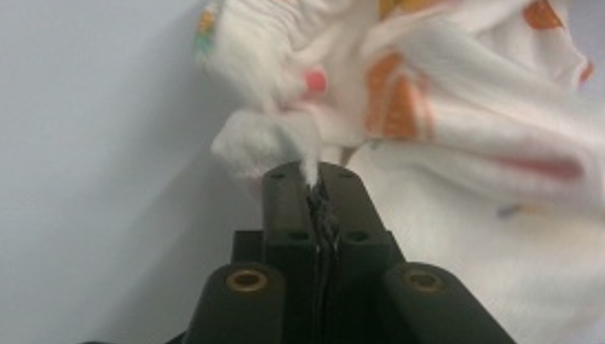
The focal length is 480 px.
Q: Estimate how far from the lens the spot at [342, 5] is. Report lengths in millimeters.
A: Roughly 139 mm
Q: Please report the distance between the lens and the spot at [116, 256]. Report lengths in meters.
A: Roughly 0.135 m
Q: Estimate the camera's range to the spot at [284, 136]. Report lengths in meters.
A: Roughly 0.113 m
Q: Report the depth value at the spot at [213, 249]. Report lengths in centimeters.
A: Roughly 13.9 cm
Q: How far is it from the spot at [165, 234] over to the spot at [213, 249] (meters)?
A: Roughly 0.015 m
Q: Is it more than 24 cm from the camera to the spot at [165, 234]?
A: No
